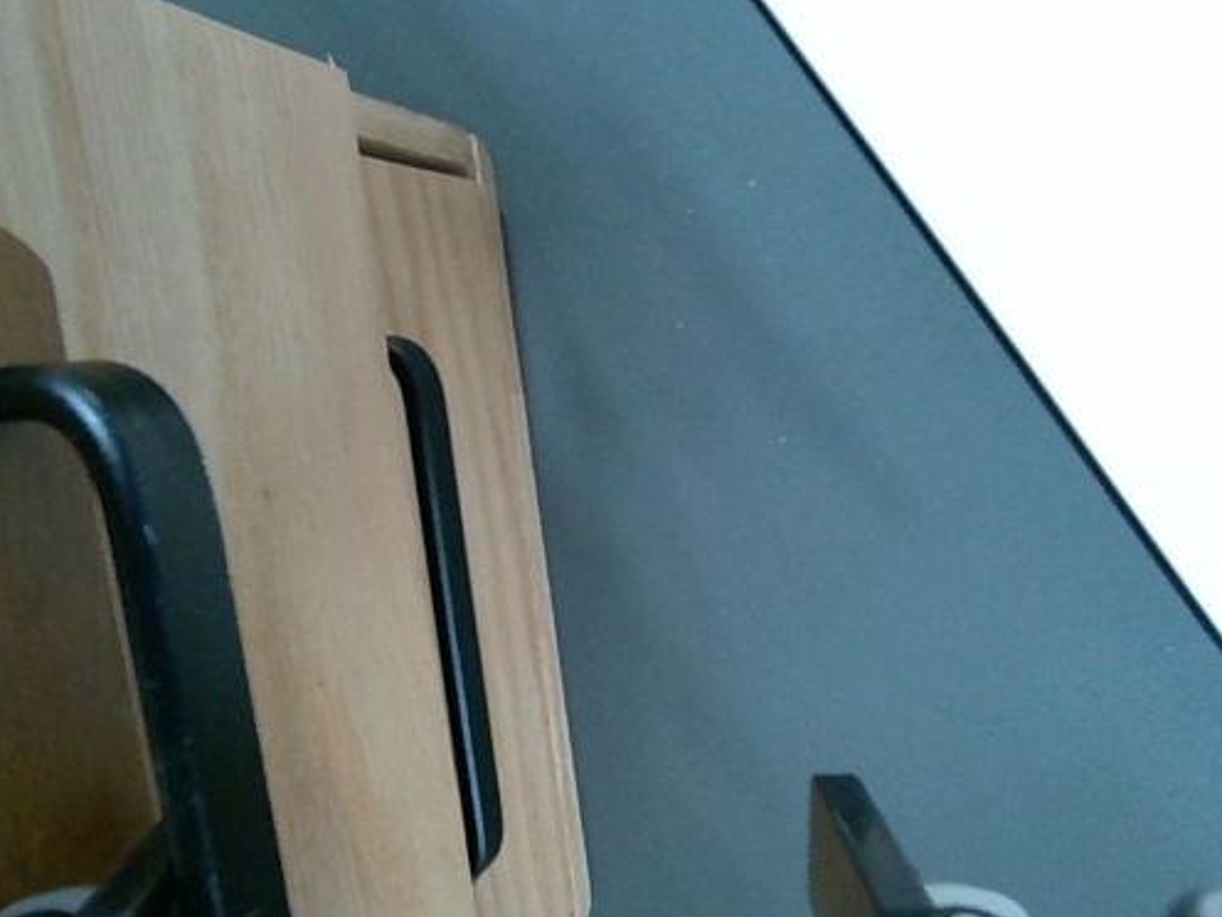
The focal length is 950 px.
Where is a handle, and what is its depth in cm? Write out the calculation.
Location: (417, 378)
Endpoints: (411, 340), (494, 859)
Size in pixels = sqrt((494 - 411)^2 + (859 - 340)^2) = 526 px
Actual size ≈ 15.8 cm
Depth = focal length * actual size / size in pixels = 950 * 15.8 / 526 = 28.5 cm
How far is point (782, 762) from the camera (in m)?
0.388
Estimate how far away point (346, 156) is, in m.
0.220
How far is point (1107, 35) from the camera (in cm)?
29.8
